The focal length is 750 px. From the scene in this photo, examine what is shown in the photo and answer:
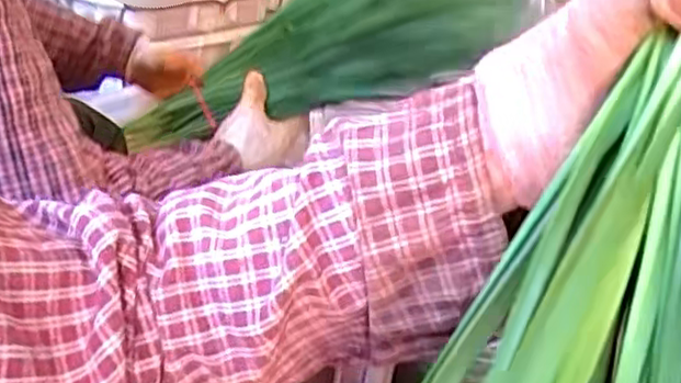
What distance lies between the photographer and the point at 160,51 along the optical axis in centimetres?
88.8

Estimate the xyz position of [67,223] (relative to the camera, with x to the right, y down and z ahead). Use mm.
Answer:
(-123, 14, 341)

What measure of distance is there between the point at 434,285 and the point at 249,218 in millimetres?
87

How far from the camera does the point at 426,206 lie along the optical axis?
0.303 m

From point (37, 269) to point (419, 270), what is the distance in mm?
156

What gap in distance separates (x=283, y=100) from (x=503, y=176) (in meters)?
0.542

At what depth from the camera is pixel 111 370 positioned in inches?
12.14

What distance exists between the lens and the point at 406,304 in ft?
1.078

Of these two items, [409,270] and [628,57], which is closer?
[628,57]

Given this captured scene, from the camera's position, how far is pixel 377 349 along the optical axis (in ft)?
1.172

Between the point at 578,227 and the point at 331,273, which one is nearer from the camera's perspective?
the point at 578,227

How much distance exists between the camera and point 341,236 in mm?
320

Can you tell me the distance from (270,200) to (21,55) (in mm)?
278

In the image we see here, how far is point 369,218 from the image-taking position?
306 mm

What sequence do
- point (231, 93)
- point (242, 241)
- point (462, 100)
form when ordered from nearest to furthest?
point (462, 100), point (242, 241), point (231, 93)

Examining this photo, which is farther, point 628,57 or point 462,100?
point 462,100

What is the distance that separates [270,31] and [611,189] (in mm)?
603

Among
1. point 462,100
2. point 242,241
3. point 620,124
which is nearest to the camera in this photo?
point 620,124

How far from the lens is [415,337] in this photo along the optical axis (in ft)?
1.128

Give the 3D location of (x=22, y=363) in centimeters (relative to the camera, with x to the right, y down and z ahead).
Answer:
(-11.7, 6.3, 28.2)

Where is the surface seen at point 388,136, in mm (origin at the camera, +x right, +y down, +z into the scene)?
(20, -23, 310)

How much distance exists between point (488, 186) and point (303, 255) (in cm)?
8.3

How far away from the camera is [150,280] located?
336mm
